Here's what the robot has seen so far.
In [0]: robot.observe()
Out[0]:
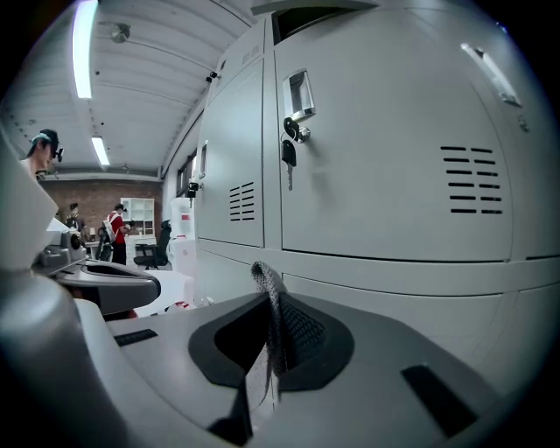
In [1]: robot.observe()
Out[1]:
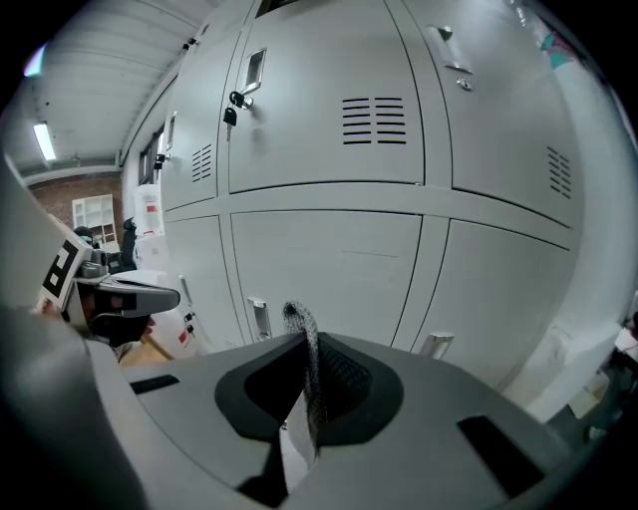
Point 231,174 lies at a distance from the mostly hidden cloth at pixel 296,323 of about 22.8 cm.
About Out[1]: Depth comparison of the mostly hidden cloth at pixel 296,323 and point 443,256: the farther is point 443,256.
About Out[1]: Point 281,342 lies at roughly 8.9 cm from the camera.
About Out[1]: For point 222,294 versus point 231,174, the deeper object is point 222,294.
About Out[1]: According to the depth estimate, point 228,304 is 27.8 cm from the camera.
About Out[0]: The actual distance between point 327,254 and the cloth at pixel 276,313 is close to 7.5 cm.
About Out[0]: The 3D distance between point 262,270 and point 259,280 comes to 1.1 cm.
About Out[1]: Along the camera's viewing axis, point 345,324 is 20.0 cm out.
